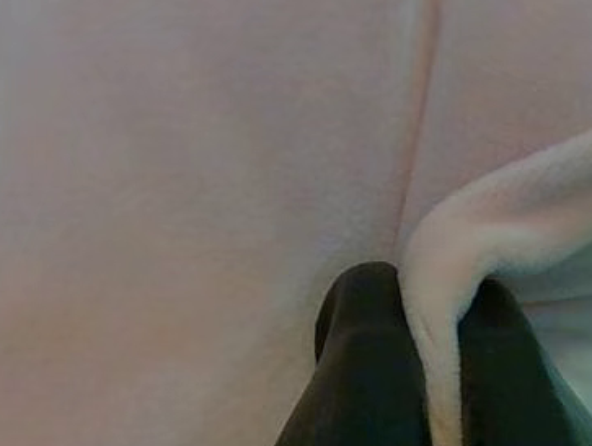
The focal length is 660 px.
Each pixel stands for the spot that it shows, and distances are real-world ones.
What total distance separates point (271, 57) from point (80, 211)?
3.9 centimetres

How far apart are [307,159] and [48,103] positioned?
0.044 metres

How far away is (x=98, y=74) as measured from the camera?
112 millimetres

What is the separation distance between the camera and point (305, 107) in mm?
104

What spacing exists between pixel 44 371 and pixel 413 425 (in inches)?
2.57

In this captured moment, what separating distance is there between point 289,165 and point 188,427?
0.138 ft

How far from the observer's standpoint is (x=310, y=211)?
0.103 metres

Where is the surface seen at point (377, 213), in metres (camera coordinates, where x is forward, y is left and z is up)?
(0.100, -0.012, 0.002)

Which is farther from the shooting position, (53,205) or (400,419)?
(53,205)

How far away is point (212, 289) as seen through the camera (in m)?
0.104

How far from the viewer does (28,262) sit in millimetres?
108

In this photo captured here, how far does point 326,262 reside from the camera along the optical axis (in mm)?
101

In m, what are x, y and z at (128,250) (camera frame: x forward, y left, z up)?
(0.107, 0.026, -0.004)

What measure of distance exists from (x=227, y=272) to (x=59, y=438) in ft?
0.113

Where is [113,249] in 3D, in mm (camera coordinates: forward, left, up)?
(107, 28, -4)

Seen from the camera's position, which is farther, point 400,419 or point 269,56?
point 269,56

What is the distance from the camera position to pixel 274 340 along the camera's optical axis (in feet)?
0.329

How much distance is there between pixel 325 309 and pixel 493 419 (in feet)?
0.089

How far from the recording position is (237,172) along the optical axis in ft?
0.348

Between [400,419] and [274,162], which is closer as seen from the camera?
[400,419]

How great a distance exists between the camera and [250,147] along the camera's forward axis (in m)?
0.106
